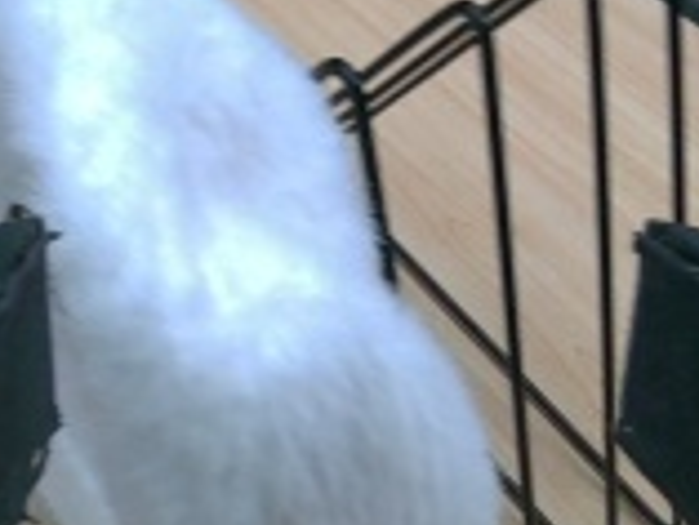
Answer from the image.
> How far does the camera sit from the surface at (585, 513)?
12.8 inches
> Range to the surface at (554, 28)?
18.2 inches
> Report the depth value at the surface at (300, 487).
5.3 inches
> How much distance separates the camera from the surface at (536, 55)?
17.8 inches
